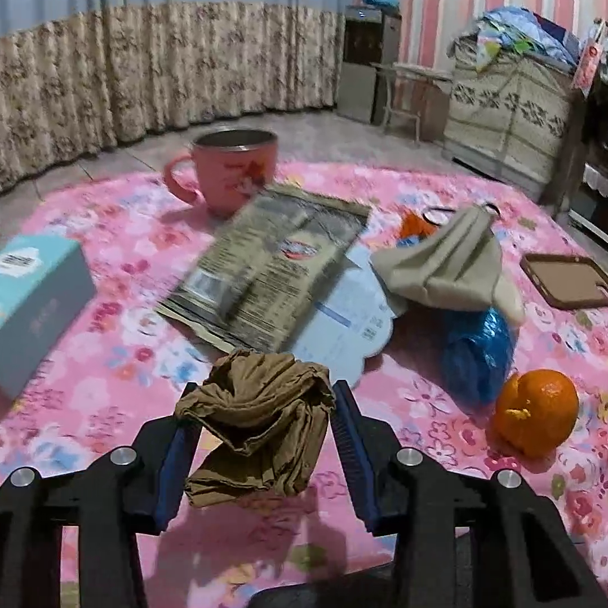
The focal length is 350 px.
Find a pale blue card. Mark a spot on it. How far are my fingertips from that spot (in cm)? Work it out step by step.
Where the fingertips would meet: pixel (264, 396), depth ≈ 13.1 cm
Pale blue card: pixel (350, 325), depth ≈ 18.9 cm
Ahead = object depth − fingertip depth = 18.9 − 13.1 = 5.8 cm
Right of the fingertips ≈ 4.8 cm
Down from the fingertips ≈ -2.4 cm
Distance = √(ahead² + right² + down²) = √(5.8² + 4.8² + (-2.4)²) = 7.9 cm
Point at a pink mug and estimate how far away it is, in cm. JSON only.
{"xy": [234, 173], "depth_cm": 27.3}
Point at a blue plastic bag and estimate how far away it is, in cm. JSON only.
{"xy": [479, 353], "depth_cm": 15.8}
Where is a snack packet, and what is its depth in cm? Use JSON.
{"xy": [271, 274], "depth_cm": 19.5}
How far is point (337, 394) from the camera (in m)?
0.106
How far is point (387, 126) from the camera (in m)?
2.335
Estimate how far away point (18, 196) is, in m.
1.493
